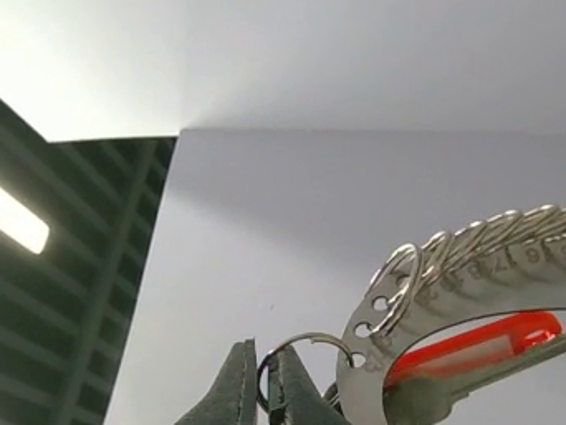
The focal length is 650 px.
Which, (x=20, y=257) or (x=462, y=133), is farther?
(x=20, y=257)

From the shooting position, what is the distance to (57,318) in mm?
2366

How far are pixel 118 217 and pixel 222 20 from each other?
2.00 meters

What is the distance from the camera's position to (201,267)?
95.7 centimetres

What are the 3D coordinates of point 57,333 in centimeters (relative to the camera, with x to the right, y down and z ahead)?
(-84.1, 44.9, 236.7)

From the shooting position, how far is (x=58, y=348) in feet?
7.81

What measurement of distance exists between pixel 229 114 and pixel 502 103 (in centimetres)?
38.5

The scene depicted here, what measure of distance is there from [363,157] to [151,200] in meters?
2.08

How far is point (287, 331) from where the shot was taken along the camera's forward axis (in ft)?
2.87

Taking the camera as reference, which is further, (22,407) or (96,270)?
(96,270)

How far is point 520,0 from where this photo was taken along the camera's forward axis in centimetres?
70.5

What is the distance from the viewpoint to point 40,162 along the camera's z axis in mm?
2274

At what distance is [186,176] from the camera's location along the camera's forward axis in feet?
3.38

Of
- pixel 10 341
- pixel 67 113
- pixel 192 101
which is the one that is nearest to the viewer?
pixel 192 101

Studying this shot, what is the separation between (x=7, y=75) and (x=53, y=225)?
143.1 centimetres

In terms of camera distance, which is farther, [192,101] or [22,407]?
[22,407]

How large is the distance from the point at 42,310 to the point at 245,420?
7.825 ft

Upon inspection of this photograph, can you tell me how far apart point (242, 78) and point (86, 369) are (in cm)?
194.8

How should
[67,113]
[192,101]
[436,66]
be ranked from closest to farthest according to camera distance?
[436,66] → [192,101] → [67,113]

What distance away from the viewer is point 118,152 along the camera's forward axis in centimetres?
268.4

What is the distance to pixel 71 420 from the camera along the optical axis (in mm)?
2450

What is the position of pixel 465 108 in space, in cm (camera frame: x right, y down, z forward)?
(24.1, -13.5, 88.2)

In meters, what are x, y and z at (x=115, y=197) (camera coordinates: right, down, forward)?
(-0.686, -0.056, 2.670)
